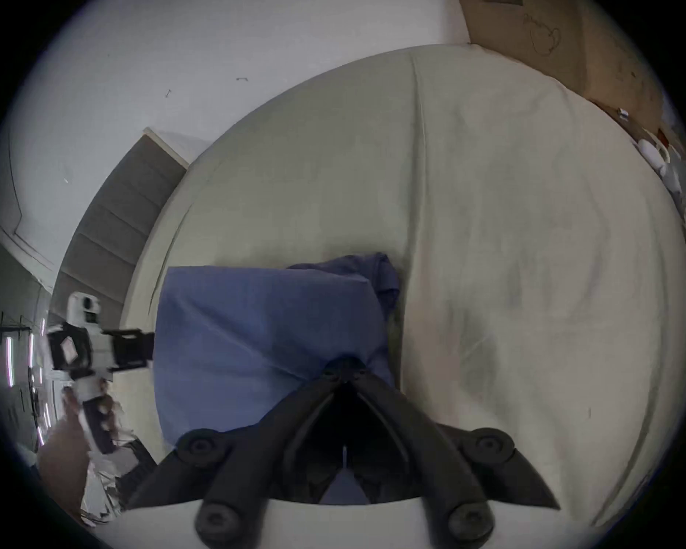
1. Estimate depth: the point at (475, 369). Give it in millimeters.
87 millimeters.
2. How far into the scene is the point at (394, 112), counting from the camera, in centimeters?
20.9 centimeters.
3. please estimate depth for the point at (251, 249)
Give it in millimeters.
Depth: 198 millimeters.
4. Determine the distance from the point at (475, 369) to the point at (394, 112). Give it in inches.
11.2 inches or so.
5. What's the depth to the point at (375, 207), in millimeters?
It's roughly 154 millimeters from the lens.
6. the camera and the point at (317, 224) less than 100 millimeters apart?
no
